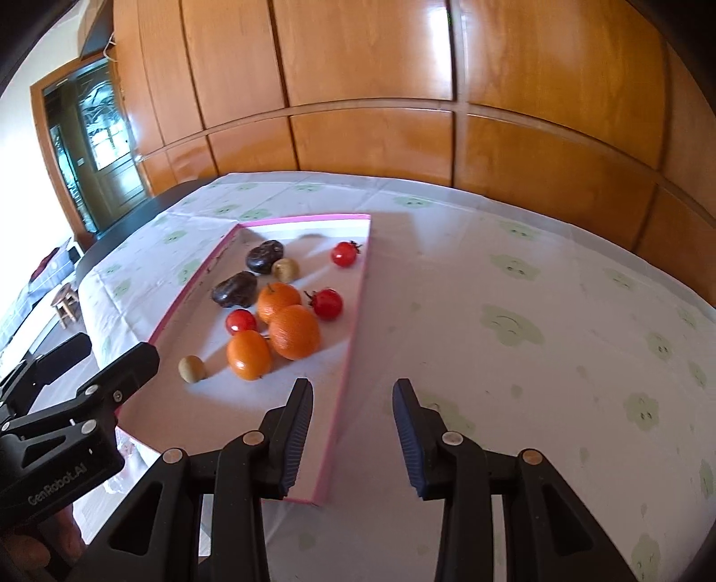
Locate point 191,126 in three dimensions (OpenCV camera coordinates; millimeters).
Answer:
(-550, -639, 661)

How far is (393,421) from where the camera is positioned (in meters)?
0.18

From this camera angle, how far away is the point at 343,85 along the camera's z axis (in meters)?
0.40

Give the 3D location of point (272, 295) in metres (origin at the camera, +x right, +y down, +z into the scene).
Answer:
(-0.067, -0.014, 0.222)

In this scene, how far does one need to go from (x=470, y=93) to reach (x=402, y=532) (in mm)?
552

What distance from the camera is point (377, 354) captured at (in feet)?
0.72

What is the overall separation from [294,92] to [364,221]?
0.43m

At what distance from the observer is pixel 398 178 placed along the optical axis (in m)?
0.51

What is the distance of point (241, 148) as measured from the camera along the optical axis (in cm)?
64.6

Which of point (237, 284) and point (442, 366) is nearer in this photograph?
point (442, 366)

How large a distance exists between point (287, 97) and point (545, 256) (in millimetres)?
614

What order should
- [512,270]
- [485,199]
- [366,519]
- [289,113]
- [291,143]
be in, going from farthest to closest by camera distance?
[291,143], [289,113], [485,199], [512,270], [366,519]

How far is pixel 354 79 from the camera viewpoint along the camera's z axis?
384mm

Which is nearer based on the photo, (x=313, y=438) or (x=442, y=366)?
(x=313, y=438)

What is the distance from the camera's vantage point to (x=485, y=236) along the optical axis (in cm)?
32.8

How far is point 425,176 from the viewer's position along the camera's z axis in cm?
47.3

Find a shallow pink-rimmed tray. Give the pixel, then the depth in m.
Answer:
(335, 343), 0.225 m

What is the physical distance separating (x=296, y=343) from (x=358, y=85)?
19.63 inches
